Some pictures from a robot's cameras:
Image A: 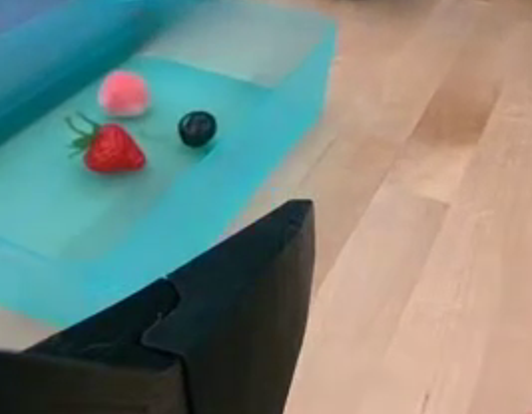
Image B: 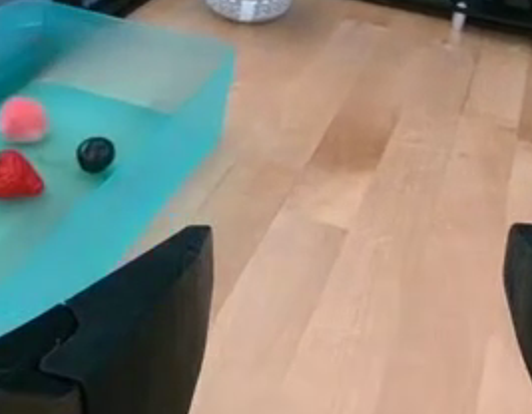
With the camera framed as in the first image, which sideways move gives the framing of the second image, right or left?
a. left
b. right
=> b.
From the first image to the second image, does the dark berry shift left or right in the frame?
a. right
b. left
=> b.
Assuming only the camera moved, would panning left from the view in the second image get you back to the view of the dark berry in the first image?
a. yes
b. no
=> a.
